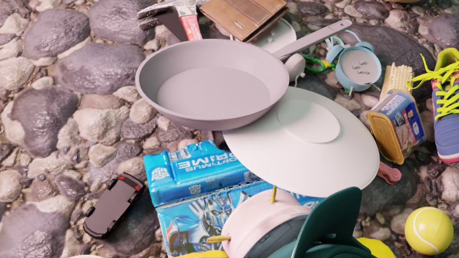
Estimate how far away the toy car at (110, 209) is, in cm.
67.0
